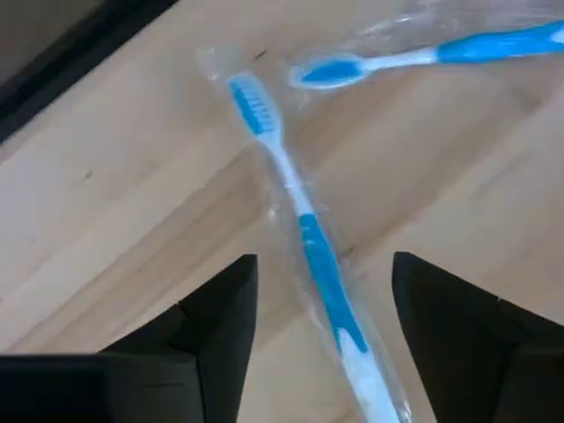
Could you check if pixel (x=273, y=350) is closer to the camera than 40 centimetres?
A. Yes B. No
A
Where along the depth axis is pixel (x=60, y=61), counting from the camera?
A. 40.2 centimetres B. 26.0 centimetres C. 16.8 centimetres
C
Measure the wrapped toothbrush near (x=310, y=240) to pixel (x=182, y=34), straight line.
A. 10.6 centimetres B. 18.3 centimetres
A
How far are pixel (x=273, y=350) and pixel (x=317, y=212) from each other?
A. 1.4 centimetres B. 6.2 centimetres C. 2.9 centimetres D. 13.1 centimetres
B
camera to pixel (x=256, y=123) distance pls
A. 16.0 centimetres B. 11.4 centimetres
A
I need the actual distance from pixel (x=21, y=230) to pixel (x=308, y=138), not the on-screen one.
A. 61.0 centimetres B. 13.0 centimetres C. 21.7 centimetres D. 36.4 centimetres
B
